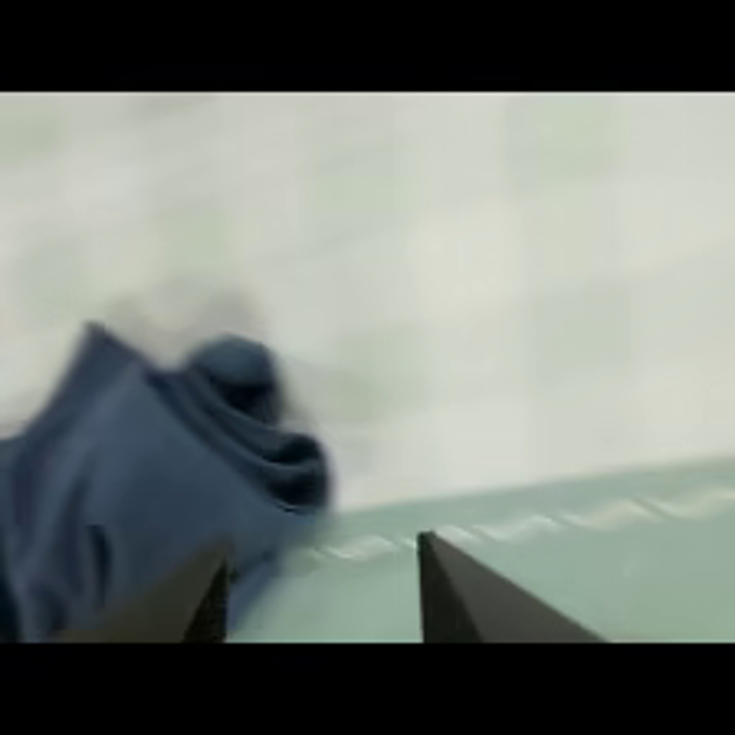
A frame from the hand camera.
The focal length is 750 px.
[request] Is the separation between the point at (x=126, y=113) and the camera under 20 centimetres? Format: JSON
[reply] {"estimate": false}
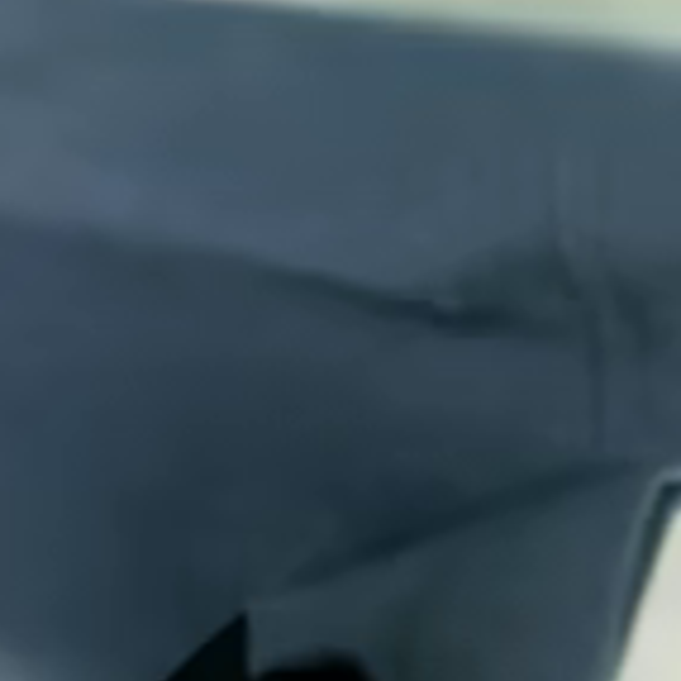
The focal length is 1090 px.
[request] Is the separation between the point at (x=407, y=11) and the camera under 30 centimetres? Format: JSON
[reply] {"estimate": true}
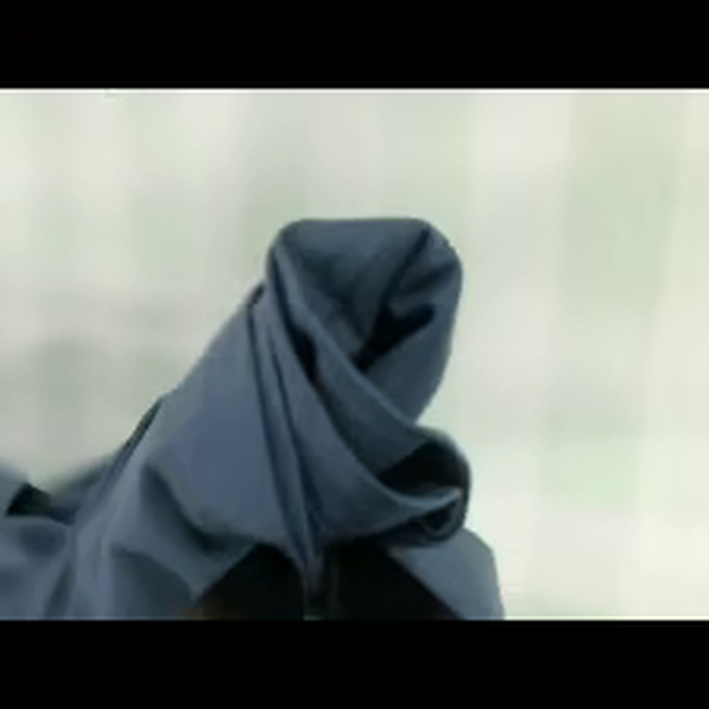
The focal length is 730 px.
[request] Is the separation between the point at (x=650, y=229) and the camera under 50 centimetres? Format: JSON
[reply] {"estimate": true}
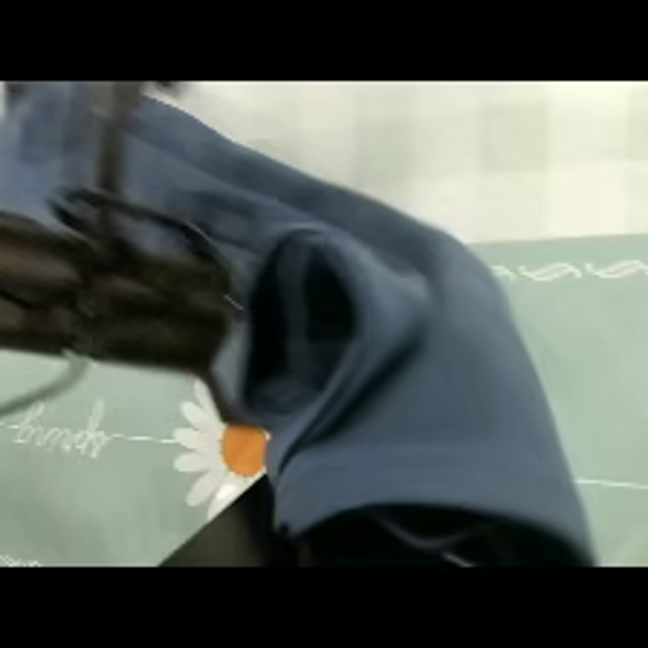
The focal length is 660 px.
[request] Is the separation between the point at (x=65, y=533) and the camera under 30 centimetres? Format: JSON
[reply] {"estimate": false}
